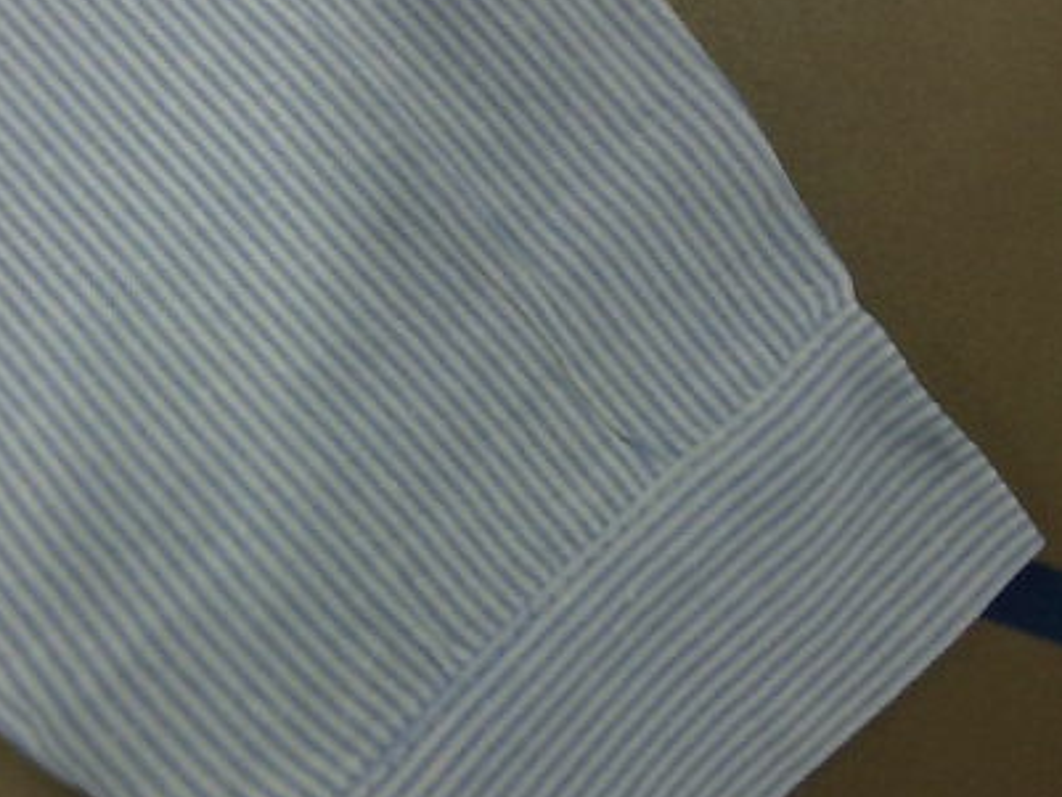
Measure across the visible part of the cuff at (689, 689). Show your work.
Physical size ≈ 4.2 cm
Opposite edges: (568, 570), (789, 788)
Size in the image = √((789 - 568)² + (788 - 570)²) = 310 px
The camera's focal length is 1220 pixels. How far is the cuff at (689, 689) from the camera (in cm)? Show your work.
Distance = focal length × physical size / size in the image = 1220 × 4.2 / 310 = 16.5 cm
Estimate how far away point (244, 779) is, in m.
0.161
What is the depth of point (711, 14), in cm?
17.9
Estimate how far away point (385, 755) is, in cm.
16.2
